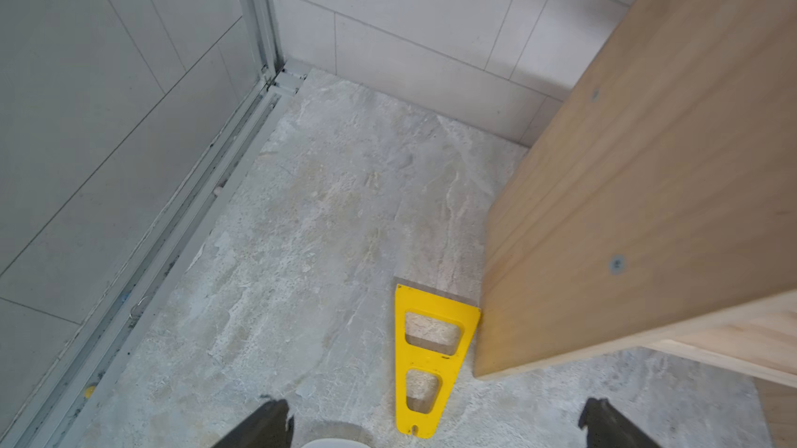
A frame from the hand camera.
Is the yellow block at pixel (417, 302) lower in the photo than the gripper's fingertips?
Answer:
no
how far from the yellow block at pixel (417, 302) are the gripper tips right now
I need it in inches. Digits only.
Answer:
9.3
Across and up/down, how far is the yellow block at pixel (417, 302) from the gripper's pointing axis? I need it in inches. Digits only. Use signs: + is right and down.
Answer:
(-0.8, 4.8)
